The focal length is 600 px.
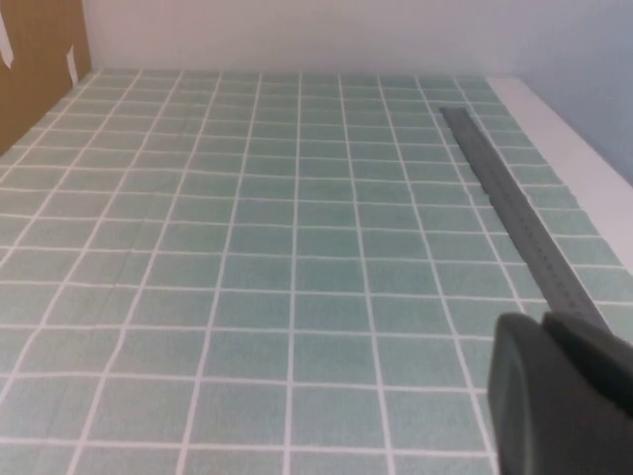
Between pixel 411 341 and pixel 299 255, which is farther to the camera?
pixel 299 255

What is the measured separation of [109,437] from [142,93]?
483mm

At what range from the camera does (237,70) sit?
75.7 cm

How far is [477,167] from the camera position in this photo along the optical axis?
0.552 meters

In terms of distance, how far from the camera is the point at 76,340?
0.341m

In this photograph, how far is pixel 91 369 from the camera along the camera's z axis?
1.059 feet

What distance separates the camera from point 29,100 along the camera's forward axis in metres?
0.551

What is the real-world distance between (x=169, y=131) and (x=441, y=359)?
37.7 centimetres

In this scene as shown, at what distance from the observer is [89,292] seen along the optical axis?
0.378 meters

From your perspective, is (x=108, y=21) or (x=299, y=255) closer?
(x=299, y=255)

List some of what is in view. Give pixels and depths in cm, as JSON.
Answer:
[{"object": "grey metal strip", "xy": [514, 218], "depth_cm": 47.8}]

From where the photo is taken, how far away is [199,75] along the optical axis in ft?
2.424

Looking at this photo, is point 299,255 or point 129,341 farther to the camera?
point 299,255

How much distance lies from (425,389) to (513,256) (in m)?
0.156

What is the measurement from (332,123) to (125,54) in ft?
0.965

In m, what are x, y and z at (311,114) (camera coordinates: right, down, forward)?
(0.002, -0.141, 0.649)

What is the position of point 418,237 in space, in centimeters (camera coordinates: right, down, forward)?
(8.2, -0.5, 44.8)

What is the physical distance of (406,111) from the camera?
668 mm
